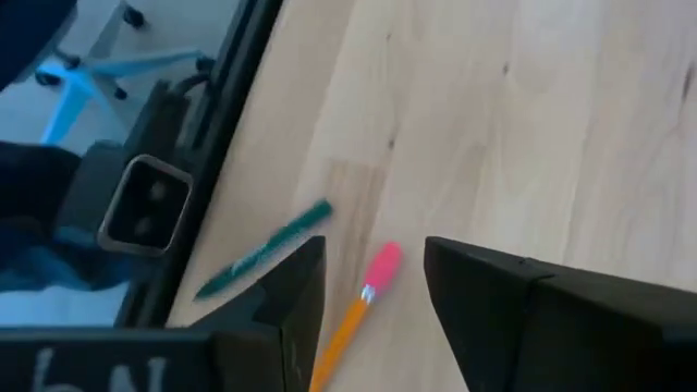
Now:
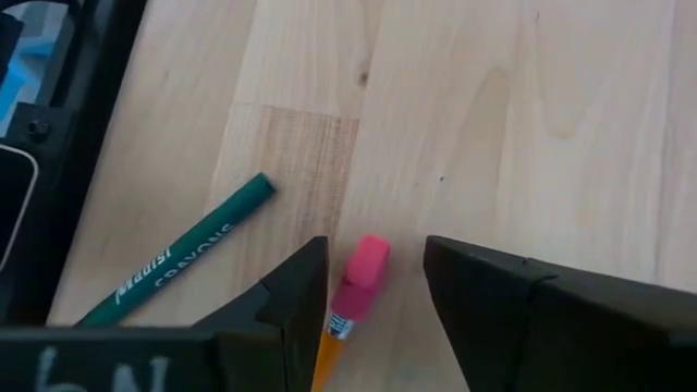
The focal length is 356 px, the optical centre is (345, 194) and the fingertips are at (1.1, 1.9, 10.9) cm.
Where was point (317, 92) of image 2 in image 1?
[361, 150]
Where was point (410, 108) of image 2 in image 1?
[418, 165]
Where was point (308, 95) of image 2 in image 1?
[355, 152]
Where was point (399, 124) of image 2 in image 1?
[411, 174]
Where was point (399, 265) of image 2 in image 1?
[407, 264]
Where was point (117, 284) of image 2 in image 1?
[232, 262]
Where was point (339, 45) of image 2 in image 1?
[377, 123]
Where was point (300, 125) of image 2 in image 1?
[349, 171]
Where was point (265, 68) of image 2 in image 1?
[330, 136]
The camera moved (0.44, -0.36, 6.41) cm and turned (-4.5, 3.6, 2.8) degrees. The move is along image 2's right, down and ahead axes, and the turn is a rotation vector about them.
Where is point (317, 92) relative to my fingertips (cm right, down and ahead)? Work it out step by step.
In image 1: (361, 150)
Lens distortion: small
With the camera's turn undone = (361, 150) rotated by (4.5, -3.6, -2.8) degrees = (336, 121)
Shift in y = 121 - 92 = 29 px
Pixels from centre = 121 - 194 = -73 px
Depth = (focal length * move down - pixels from centre * move ahead) / shift = (356 * (-0.36) - (-73) * 6.41) / 29 = (-128.16 - (-467.93)) / 29 = 339.77 / 29 = 11.7 cm
Right of the camera = (x - centre x) * depth / focal length = (317 - 345) * 11.7 / 356 = -0.9 cm
Down from the camera = (y - centre y) * depth / focal length = (92 - 194) * 11.7 / 356 = -3.4 cm
From the fingertips = (right, down, depth) - fingertips = (-0.9, -3.4, 11.7) - (1.1, 1.9, 10.9) = (-2.0, -5.3, 0.8) cm
Would the fingertips close on that exact spot? no
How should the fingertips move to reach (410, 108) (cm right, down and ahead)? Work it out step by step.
In image 1: (418, 165)
Lens distortion: small
With the camera's turn undone = (418, 165) rotated by (4.5, -3.6, -2.8) degrees = (393, 134)
Shift in y = 134 - 108 = 26 px
Pixels from centre = 134 - 194 = -60 px
Depth = (focal length * move down - pixels from centre * move ahead) / shift = (356 * (-0.36) - (-60) * 6.41) / 26 = (-128.16 - (-384.6)) / 26 = 256.44 / 26 = 9.9 cm
Right of the camera = (x - centre x) * depth / focal length = (410 - 345) * 9.9 / 356 = 1.8 cm
Down from the camera = (y - centre y) * depth / focal length = (108 - 194) * 9.9 / 356 = -2.4 cm
From the fingertips = (right, down, depth) - fingertips = (1.8, -2.4, 9.9) - (1.1, 1.9, 10.9) = (0.7, -4.3, -1.0) cm
Would the fingertips close on that exact spot? no
